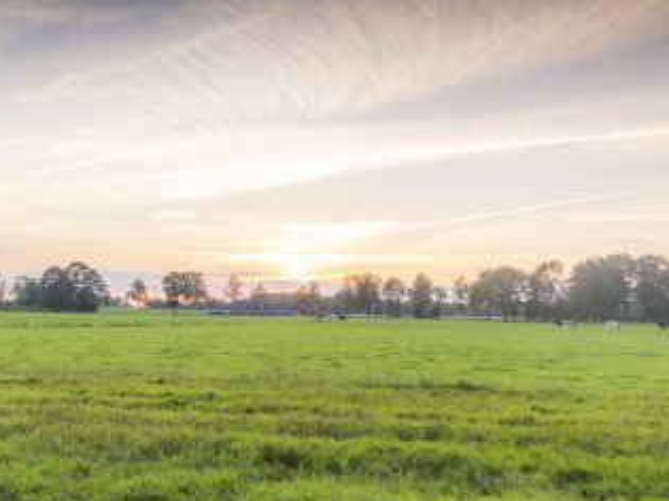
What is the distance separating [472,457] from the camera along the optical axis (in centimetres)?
1008

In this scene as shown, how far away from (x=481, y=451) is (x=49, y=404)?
32.3 feet

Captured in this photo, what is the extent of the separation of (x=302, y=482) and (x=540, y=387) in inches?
563

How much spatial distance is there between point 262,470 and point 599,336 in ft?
220

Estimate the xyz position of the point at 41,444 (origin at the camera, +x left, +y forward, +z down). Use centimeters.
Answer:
(503, 1027, 335)

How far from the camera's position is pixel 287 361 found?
2885cm

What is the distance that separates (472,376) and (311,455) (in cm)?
1506

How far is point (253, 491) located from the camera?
26.6 ft

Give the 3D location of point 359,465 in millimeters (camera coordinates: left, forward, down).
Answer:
(-385, 9772, 3418)

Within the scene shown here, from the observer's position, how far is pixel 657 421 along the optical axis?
45.8 ft

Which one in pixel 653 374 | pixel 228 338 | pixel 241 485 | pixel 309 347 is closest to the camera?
pixel 241 485

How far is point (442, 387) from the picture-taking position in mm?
20175

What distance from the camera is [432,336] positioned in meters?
60.7

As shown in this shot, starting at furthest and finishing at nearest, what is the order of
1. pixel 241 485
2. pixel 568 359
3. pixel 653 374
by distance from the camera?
pixel 568 359 > pixel 653 374 > pixel 241 485

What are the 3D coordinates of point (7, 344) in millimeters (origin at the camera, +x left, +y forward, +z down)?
(19525, 36053, 5702)

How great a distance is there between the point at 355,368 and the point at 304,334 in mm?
34131

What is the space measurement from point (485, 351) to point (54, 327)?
4594cm

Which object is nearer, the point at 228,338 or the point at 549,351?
the point at 549,351

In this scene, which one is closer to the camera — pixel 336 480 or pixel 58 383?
pixel 336 480

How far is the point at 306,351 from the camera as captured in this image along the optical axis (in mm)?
36260

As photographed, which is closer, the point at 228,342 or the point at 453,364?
the point at 453,364

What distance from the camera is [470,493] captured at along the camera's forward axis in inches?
338

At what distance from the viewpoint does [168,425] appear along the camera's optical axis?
1193 centimetres
